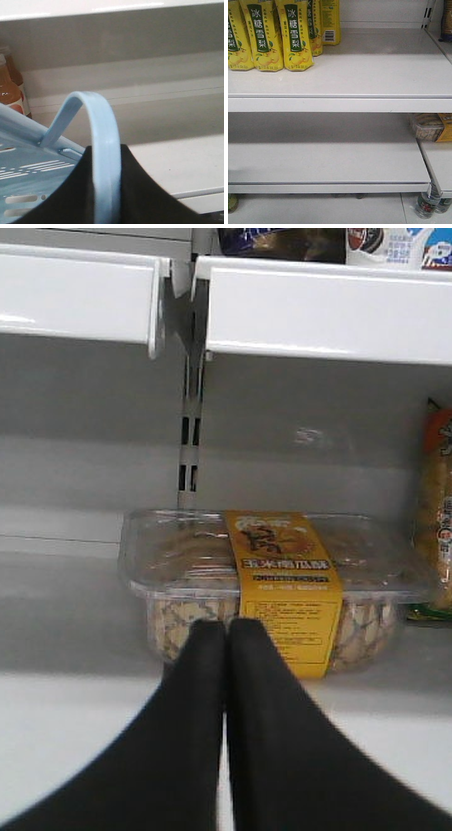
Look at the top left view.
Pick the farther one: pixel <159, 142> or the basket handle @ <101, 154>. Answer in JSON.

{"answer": "pixel <159, 142>"}

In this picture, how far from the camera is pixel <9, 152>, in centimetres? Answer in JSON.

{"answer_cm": 19.2}

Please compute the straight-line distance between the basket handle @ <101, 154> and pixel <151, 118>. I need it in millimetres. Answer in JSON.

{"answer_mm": 500}

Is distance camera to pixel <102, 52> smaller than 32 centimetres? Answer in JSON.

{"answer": false}

